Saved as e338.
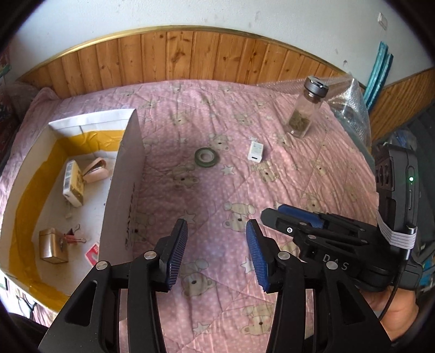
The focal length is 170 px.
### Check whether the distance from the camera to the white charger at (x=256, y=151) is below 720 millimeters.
Yes.

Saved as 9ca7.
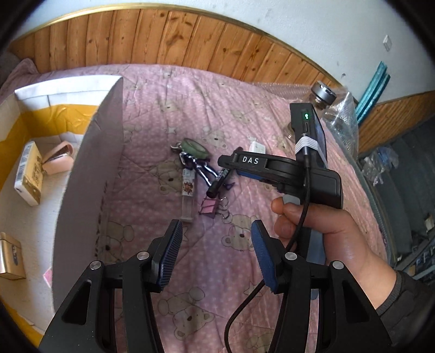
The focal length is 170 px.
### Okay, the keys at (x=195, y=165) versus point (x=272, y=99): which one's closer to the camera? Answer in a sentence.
That would be the keys at (x=195, y=165).

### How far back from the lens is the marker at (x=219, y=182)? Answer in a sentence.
The camera is 235 millimeters from the marker at (x=219, y=182).

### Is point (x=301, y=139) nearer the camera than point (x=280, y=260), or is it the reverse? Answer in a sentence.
Point (x=280, y=260) is closer.

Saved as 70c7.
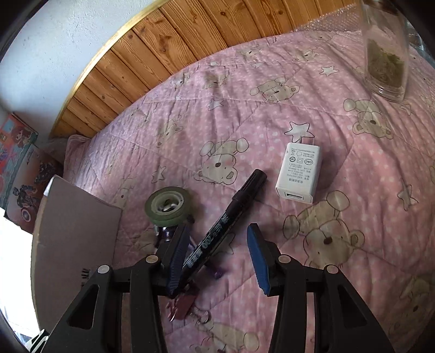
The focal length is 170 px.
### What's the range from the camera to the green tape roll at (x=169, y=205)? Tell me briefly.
About 163 millimeters.

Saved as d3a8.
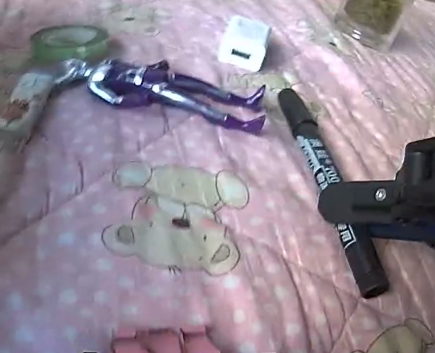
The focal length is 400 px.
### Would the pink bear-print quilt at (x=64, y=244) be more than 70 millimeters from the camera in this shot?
Yes.

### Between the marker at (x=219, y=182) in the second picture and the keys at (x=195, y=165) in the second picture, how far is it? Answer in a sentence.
It comes to 44 millimeters.

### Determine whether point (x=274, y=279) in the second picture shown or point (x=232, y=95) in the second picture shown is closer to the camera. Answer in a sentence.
It looks like point (x=274, y=279) in the second picture shown is nearer.

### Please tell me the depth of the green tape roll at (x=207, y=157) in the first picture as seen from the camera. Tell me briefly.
About 350 millimeters.

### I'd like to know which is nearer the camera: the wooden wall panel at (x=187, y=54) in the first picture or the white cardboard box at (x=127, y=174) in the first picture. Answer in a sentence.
That's the white cardboard box.

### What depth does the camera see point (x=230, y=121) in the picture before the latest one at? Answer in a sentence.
It's about 194 millimeters away.

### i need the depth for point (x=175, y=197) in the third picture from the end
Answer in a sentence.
It's about 221 millimeters away.

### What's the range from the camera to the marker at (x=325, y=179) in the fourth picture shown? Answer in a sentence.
It's roughly 192 millimeters from the lens.

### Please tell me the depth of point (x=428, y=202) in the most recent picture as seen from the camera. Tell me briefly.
Depth: 100 millimeters.

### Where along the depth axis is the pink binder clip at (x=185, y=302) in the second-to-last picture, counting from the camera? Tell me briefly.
Depth: 116 millimeters.

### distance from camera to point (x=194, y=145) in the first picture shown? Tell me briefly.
About 364 millimeters.

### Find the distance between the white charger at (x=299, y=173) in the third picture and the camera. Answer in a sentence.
That's 111 millimeters.

